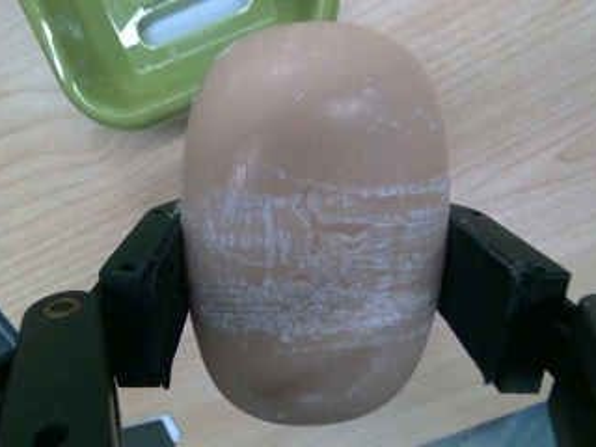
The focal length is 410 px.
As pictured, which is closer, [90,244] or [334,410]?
[334,410]

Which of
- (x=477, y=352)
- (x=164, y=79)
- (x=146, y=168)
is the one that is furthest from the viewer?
(x=146, y=168)

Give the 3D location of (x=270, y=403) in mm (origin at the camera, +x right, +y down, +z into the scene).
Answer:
(-5, 35, 78)

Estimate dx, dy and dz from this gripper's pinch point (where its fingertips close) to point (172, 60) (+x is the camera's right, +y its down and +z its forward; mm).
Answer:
(-50, -70, 37)

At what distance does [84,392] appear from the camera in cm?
4.9

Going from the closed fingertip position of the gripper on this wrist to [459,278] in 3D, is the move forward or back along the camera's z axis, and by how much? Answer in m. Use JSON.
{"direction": "back", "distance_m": 0.031}

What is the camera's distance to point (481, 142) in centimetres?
17.5

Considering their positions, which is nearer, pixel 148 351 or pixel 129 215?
pixel 148 351

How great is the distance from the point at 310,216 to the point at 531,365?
0.05 m

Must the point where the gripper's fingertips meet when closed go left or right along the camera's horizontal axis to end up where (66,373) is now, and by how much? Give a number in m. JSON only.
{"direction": "left", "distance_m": 0.032}

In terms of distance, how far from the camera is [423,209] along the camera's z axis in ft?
0.24

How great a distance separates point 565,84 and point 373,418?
0.18m

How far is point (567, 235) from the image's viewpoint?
0.19 metres

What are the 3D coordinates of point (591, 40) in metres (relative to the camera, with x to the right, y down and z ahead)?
(0.114, -0.071, 0.164)

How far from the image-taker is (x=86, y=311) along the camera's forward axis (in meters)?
0.06

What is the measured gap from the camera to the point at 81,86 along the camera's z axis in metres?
0.12

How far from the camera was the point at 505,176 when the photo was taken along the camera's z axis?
0.593 ft

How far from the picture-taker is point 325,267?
0.07 metres

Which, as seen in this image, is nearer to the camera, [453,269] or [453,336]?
[453,269]

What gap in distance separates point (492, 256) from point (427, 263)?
0.01 meters

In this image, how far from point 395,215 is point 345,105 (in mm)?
20

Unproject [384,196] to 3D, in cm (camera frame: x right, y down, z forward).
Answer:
(1.4, -0.5, 6.9)

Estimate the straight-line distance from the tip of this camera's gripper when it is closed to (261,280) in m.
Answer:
0.04

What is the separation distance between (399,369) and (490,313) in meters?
0.02

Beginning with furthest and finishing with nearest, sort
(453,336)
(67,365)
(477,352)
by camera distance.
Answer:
(453,336) → (477,352) → (67,365)

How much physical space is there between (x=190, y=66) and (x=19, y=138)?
0.270 feet

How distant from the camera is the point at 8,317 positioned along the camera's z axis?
0.617 ft
